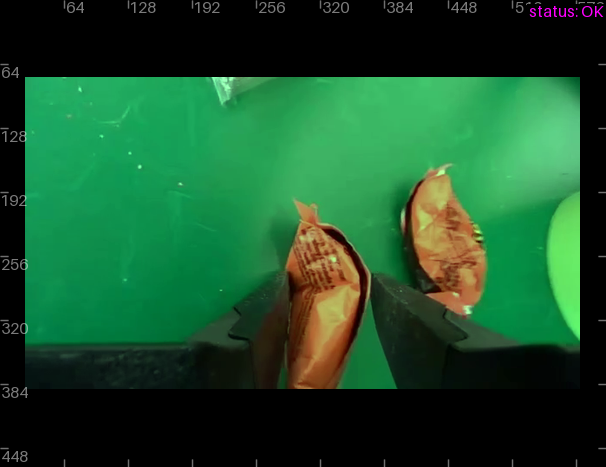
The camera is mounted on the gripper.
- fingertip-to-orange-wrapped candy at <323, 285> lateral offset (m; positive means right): -0.004
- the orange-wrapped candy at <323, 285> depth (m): 0.095
